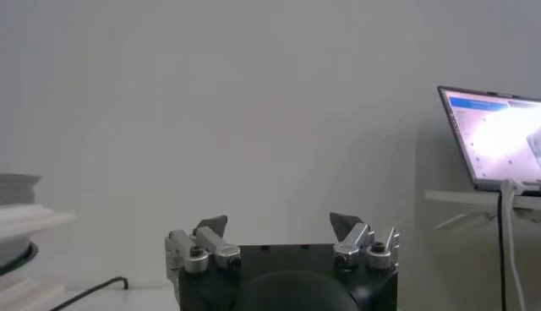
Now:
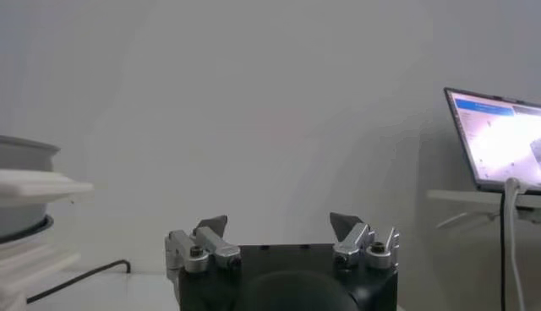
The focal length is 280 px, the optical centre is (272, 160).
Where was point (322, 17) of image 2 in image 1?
[311, 20]
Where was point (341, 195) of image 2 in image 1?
[339, 199]
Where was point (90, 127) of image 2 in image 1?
[82, 143]
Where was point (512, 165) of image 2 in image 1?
[510, 162]
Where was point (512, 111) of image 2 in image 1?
[508, 107]
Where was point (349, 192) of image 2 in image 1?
[346, 196]
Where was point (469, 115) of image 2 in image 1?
[464, 113]
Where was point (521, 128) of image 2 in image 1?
[517, 124]
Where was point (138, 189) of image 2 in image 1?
[133, 203]
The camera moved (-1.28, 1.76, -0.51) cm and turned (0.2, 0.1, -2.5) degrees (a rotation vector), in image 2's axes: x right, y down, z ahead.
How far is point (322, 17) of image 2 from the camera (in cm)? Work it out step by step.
Same point in image 1: (311, 20)
Lens distortion: small
Corrected for the turn = (311, 20) rotated by (-0.2, -0.1, 2.5) degrees = (316, 23)
Shift in x = 316 - 322 = -6 px, too small to triangulate
Depth by eye: about 64.5 cm
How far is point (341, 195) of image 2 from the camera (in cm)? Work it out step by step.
Same point in image 1: (339, 199)
Lens distortion: small
Corrected for the turn = (339, 199) rotated by (-0.2, -0.1, 2.5) degrees = (337, 203)
Shift in y = 203 - 195 = 8 px, too small to triangulate
Depth by eye: about 63.8 cm
